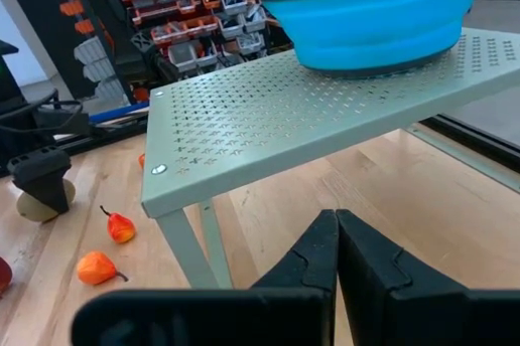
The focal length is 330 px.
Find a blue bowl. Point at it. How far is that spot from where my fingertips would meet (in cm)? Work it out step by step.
Where the fingertips would meet: pixel (333, 222), depth ≈ 10.9 cm
Blue bowl: pixel (379, 27), depth ≈ 21.9 cm
Forward = object depth − fingertip depth = 21.9 − 10.9 = 11.0 cm
Right of the fingertips ≈ 4.2 cm
Down from the fingertips ≈ -11.3 cm
Straight-line distance = √(forward² + right² + down²) = √(11.0² + 4.2² + (-11.3)²) = 16.3 cm
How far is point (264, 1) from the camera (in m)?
0.248
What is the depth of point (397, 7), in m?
0.207
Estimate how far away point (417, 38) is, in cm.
22.9
